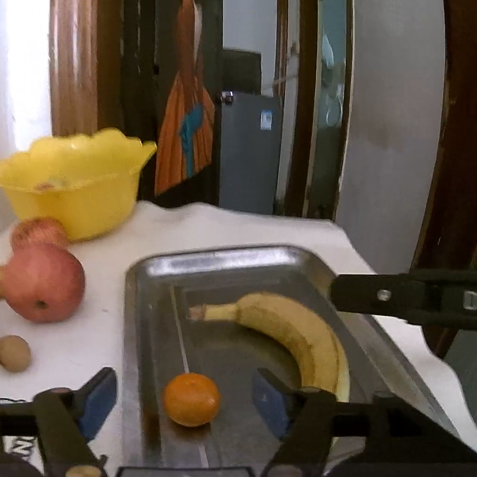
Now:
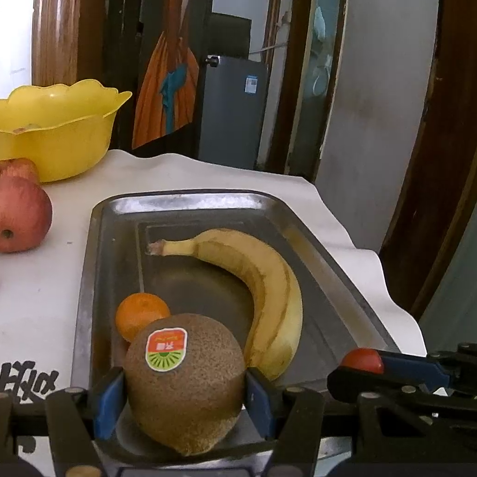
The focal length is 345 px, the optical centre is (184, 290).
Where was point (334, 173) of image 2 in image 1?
[355, 205]
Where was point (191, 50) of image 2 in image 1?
[206, 89]
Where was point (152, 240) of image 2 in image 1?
[190, 304]
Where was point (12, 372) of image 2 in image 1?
hidden
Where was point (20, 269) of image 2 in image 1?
[55, 340]
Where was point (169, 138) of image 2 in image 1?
[190, 181]
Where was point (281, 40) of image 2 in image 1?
[292, 71]
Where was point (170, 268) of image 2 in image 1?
[211, 335]
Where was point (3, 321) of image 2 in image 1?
hidden
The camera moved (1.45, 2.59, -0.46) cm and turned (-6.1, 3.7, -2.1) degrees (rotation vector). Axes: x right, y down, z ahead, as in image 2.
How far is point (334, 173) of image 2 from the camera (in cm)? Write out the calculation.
In image 1: (355, 205)
Lens distortion: too large to triangulate
Depth ≈ 136.9 cm
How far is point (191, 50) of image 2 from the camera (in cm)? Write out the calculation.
In image 1: (206, 89)
Lens distortion: too large to triangulate
Depth ≈ 101.1 cm
